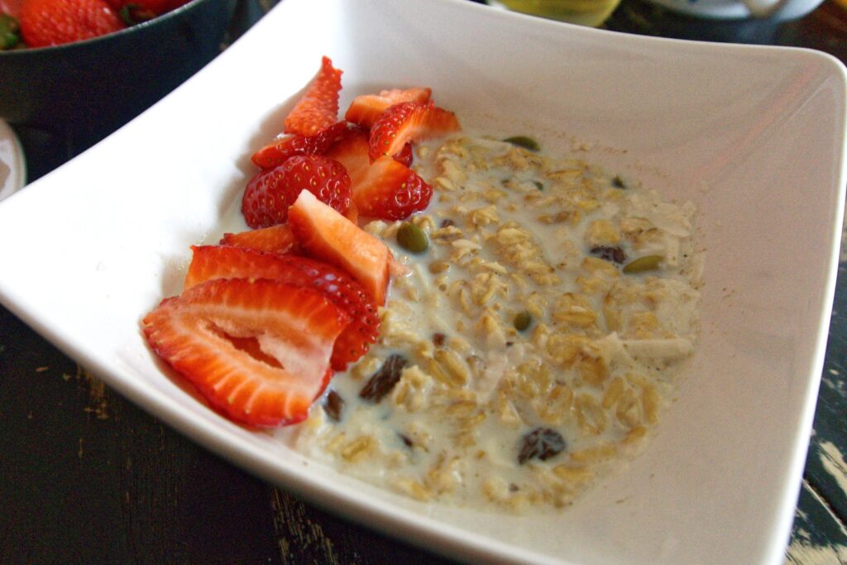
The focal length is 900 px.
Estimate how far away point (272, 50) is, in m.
0.21
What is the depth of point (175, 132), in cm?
19.1
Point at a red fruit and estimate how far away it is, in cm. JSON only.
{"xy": [250, 347], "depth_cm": 16.6}
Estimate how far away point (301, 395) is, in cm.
15.9
